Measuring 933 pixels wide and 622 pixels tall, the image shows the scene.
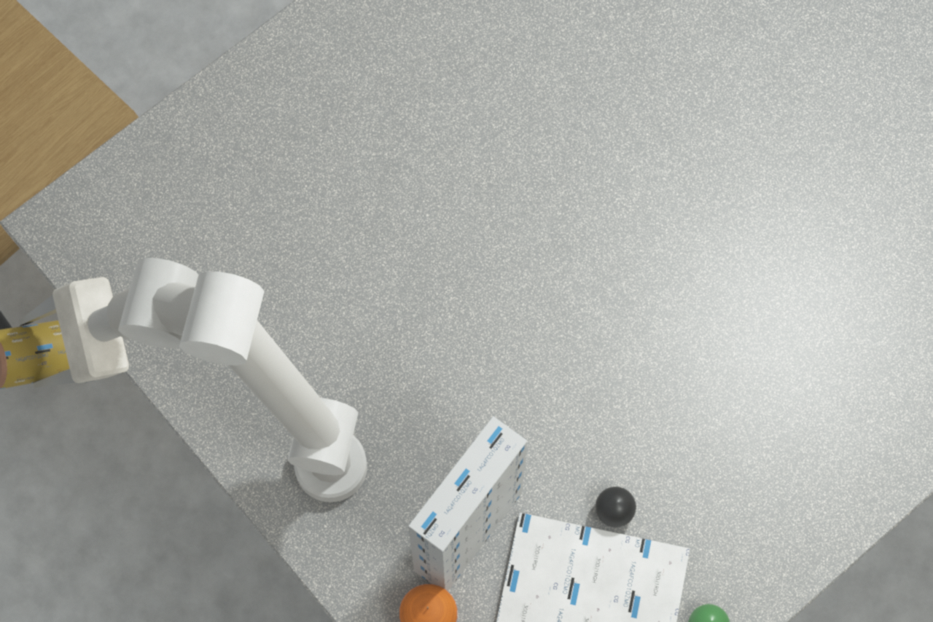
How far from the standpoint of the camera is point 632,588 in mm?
2693

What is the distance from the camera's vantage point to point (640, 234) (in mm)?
2875

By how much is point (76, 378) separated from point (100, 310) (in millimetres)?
96

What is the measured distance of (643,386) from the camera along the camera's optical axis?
2.801 meters

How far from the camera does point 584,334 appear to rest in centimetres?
282.6

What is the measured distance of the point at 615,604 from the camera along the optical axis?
268.6 cm

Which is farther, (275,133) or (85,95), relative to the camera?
(85,95)

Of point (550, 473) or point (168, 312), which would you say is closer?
point (168, 312)

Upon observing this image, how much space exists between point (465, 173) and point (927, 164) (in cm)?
68.2

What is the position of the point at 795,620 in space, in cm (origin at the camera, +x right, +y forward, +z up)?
(60.7, 363.3, -57.0)

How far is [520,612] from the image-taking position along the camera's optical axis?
2.683 metres

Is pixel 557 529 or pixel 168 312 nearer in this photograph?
pixel 168 312

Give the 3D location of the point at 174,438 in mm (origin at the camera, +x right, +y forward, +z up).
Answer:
(-555, 3747, -242)

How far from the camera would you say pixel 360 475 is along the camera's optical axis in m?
2.724

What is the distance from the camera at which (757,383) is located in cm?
280.2

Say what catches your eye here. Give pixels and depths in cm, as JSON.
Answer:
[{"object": "box", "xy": [468, 505], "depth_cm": 245.3}]

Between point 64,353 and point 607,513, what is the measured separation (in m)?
0.760

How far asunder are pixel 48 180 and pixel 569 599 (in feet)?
4.245
